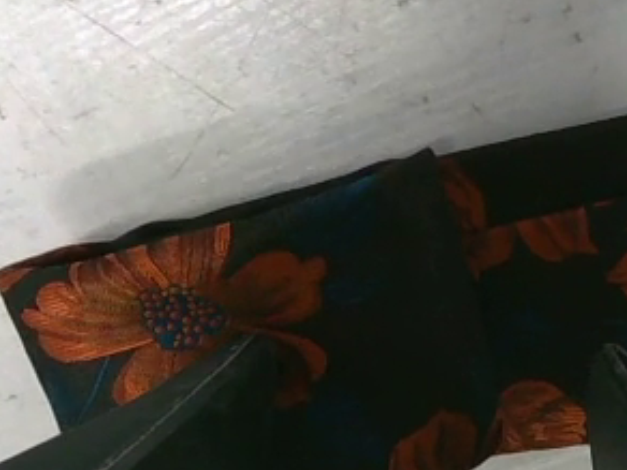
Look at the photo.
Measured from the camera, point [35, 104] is 18.2 cm away.
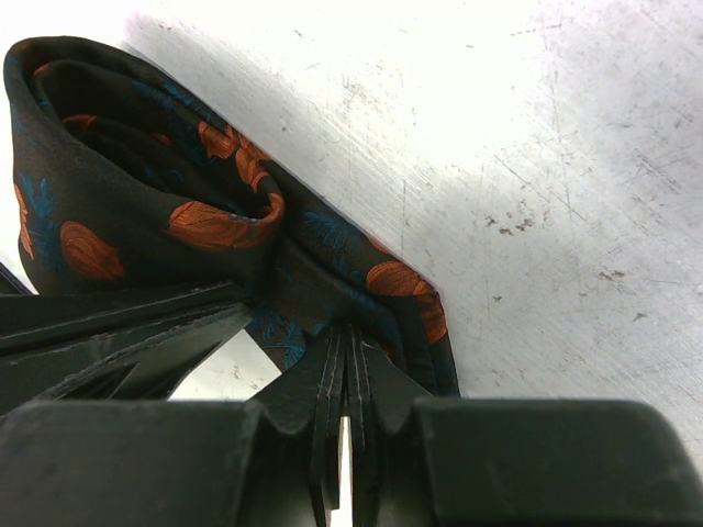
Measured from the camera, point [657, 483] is 2.8 cm away.
